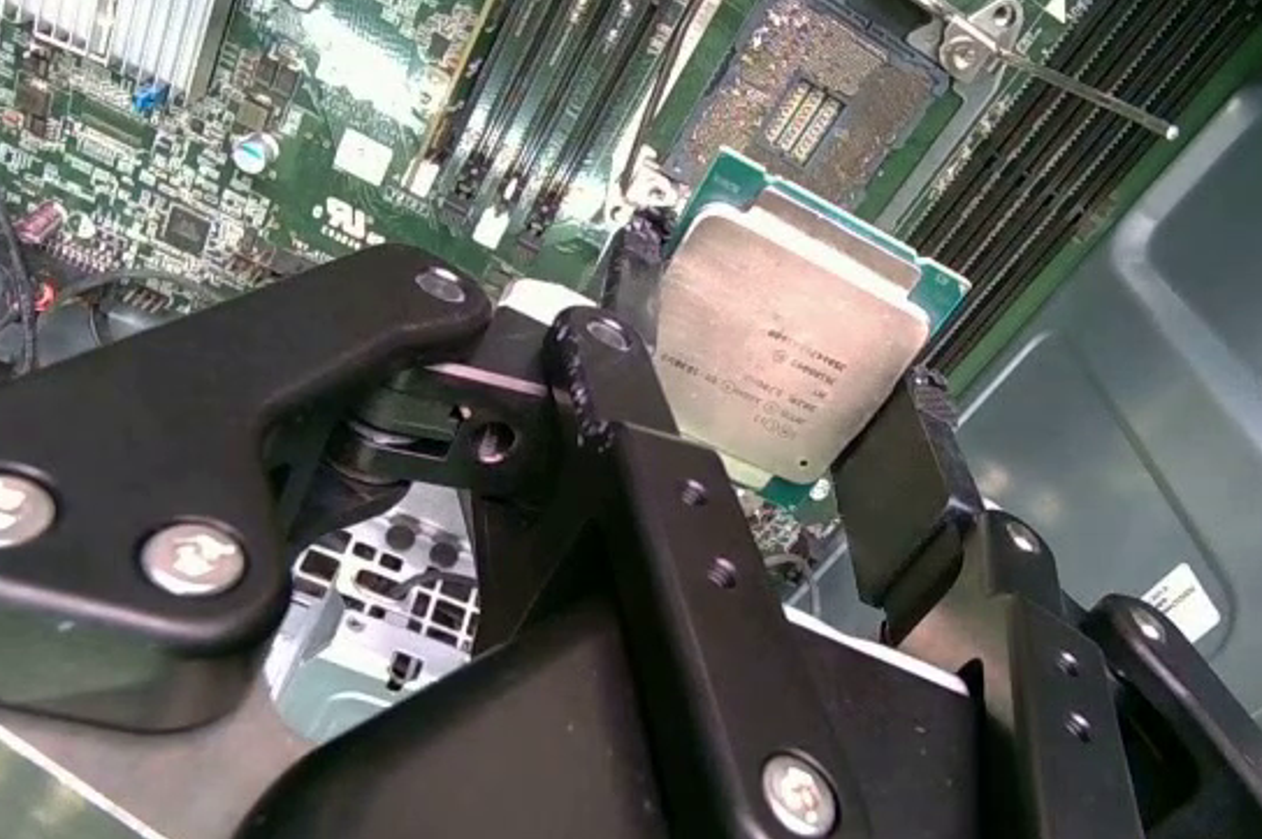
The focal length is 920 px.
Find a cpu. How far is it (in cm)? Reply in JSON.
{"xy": [813, 300], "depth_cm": 14.1}
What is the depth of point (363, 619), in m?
0.241
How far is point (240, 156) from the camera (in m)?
0.242
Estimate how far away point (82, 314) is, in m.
0.269
